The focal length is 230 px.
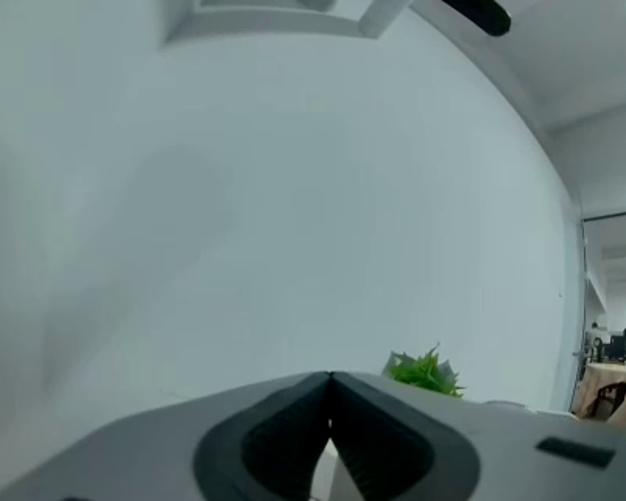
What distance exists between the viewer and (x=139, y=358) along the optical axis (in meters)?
0.333

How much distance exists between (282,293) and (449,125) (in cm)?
78.9

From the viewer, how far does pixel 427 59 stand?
71.7 centimetres

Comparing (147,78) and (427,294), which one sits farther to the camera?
(427,294)

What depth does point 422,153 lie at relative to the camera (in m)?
0.621

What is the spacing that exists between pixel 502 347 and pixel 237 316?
94.9 centimetres

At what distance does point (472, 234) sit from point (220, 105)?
79.0 cm

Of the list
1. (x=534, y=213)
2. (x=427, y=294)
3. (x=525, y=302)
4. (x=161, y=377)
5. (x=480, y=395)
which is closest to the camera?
(x=161, y=377)

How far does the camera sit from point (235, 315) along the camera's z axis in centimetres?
40.4

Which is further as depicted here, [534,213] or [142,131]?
[534,213]

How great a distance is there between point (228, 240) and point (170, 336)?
0.198m

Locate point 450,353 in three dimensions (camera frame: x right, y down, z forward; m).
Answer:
(0.403, 0.304, 0.589)

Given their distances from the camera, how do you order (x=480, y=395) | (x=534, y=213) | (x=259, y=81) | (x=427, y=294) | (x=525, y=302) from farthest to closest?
(x=534, y=213) > (x=525, y=302) > (x=480, y=395) > (x=427, y=294) > (x=259, y=81)

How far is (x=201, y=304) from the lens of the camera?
0.385 meters

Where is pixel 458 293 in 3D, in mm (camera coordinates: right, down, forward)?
(433, 126, 620)

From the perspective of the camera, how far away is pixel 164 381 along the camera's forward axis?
342mm

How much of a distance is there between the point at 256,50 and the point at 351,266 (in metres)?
0.563

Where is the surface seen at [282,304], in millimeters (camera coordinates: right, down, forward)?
(-58, 101, 436)

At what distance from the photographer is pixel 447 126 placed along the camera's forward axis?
2.271 ft

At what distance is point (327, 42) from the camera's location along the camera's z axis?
0.545 meters

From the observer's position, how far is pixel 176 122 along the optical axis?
396 millimetres

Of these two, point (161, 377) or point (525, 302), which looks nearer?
point (161, 377)

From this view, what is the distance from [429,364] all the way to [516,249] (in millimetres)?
744
